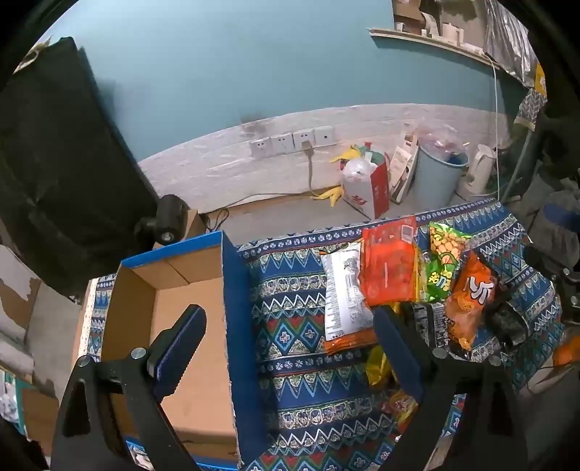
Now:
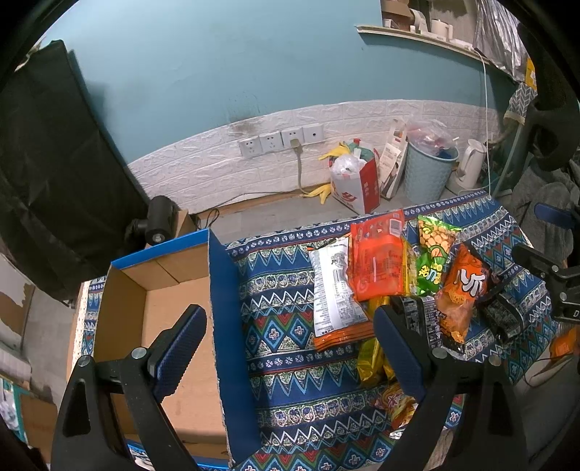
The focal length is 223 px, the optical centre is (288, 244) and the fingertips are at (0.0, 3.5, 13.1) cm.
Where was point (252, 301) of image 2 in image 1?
[263, 304]
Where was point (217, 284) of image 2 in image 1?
[229, 286]
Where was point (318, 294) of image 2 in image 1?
[330, 298]
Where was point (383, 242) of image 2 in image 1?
[395, 248]
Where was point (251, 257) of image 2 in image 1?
[263, 260]
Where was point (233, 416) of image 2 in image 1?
[242, 418]
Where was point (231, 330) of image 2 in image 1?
[242, 332]
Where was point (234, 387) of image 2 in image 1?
[243, 389]
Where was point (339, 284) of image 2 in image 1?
[351, 289]
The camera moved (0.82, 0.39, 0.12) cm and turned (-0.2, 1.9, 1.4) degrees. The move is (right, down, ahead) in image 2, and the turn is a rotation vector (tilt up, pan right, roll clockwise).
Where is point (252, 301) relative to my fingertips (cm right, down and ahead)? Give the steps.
Match in image 1: (263, 304)
Lens distortion: small
With the camera's turn undone = (263, 304) rotated by (0.2, -1.9, -1.4) degrees = (257, 304)
Parallax in x = 257 - 252 = 5 px, too small to triangulate
Depth: about 33.8 cm
Right of the camera: about -5.6 cm
Down from the camera: about 9.0 cm
Offset = (right, down, depth) - fingertips = (-5.6, 9.0, 33.8) - (0.0, 3.5, 13.1) = (-5.6, 5.5, 20.7) cm
Between the fingers? no
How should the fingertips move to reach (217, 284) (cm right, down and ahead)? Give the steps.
Match in image 1: (229, 286)
Lens distortion: small
With the camera's turn undone = (229, 286) rotated by (0.2, -1.9, -1.4) degrees = (222, 287)
Parallax in x = 222 - 217 = 5 px, too small to triangulate
Depth: about 26.9 cm
Right of the camera: about -9.0 cm
Down from the camera: about 5.1 cm
Offset = (right, down, depth) - fingertips = (-9.0, 5.1, 26.9) - (0.0, 3.5, 13.1) = (-9.0, 1.6, 13.8) cm
Between the fingers? no
